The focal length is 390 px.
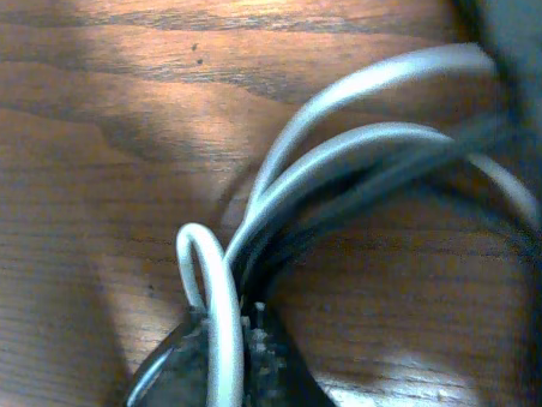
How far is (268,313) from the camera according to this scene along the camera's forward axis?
95 millimetres

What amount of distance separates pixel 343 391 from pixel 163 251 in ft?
0.190

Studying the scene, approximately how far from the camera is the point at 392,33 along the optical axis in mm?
90

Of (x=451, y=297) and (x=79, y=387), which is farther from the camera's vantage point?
(x=79, y=387)

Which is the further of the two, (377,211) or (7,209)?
(7,209)

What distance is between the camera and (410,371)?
9.5 cm

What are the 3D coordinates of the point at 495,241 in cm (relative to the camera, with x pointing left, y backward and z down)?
(-4.8, -8.9, 0.8)

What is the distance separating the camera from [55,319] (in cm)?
11.4

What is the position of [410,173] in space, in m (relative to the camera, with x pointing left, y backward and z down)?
(-0.031, -0.091, -0.007)

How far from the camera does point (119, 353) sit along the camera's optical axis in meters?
0.110

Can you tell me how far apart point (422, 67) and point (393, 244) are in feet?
0.131

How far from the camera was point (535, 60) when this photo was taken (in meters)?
0.085

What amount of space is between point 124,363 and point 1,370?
4.8cm

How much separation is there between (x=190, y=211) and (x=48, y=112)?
54mm

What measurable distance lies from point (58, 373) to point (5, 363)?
0.021 metres

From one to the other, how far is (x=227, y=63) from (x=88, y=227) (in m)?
0.061

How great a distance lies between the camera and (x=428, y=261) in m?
0.092

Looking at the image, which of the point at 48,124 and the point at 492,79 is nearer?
the point at 492,79

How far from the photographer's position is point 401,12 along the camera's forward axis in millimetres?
90

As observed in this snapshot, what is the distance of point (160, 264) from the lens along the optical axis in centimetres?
10.5

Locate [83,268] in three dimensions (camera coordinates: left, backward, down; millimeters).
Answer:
(56, -110, 19)
